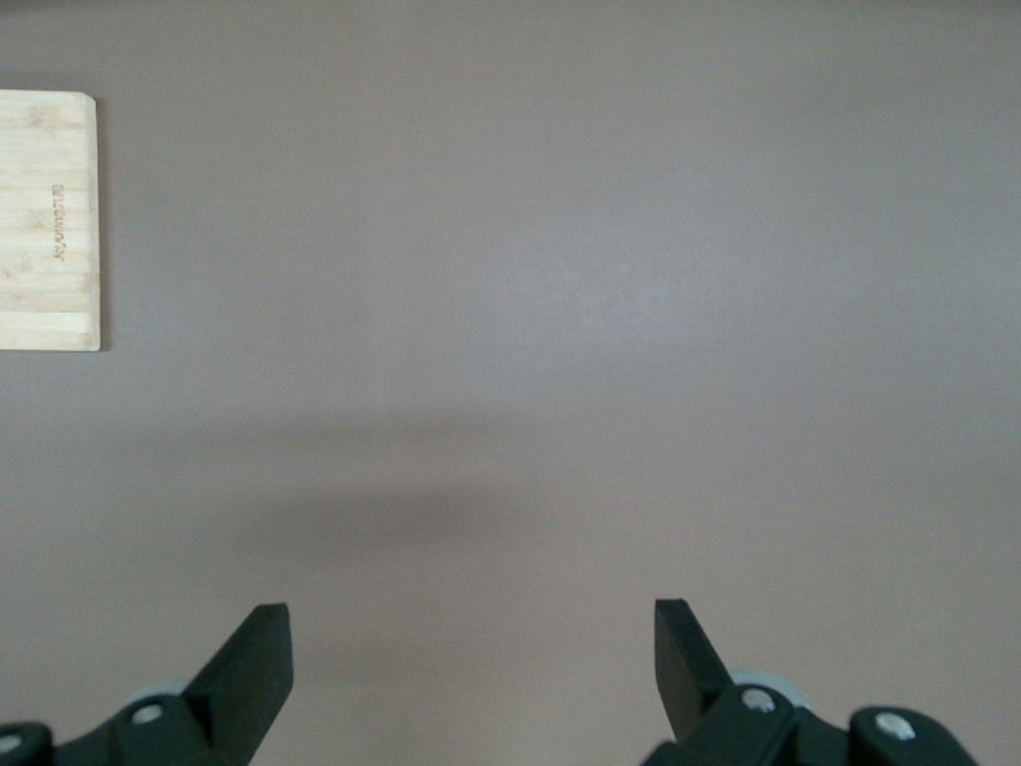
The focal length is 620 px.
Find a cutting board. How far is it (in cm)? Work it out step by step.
Pixel: (48, 128)
Opposite edges: (50, 93), (50, 348)
Size in the image = 348 - 93 = 255 px
Actual size: about 23.6 cm
Depth = focal length * actual size / size in the image = 620 * 23.6 / 255 = 57.4 cm
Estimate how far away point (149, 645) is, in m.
0.611
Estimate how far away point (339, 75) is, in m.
0.578
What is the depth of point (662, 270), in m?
0.590
